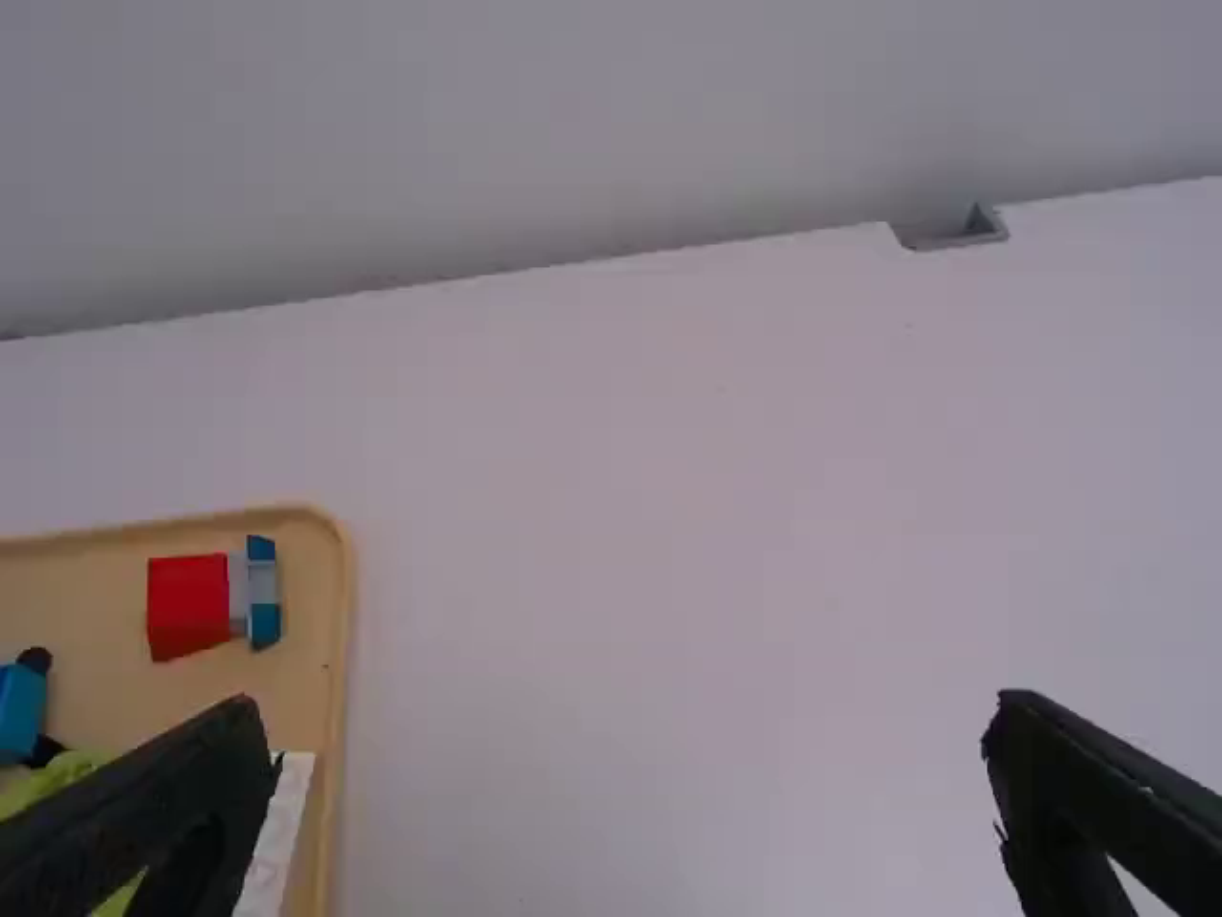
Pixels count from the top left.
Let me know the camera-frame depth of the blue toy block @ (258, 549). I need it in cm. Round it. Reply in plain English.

I'd estimate 32 cm.

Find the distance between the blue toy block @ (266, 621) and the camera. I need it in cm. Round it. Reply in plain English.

That's 31 cm.

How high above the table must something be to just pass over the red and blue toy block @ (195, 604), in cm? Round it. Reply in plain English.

It reaches 3 cm.

